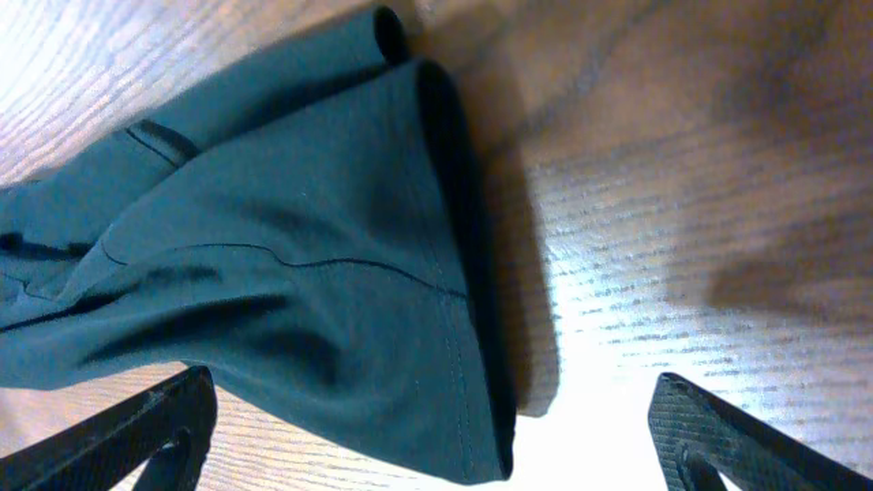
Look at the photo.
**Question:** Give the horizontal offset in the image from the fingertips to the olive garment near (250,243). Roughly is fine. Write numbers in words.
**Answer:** Sixty-nine millimetres to the left

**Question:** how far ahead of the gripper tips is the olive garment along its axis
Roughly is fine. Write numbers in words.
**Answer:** Seventy-nine millimetres

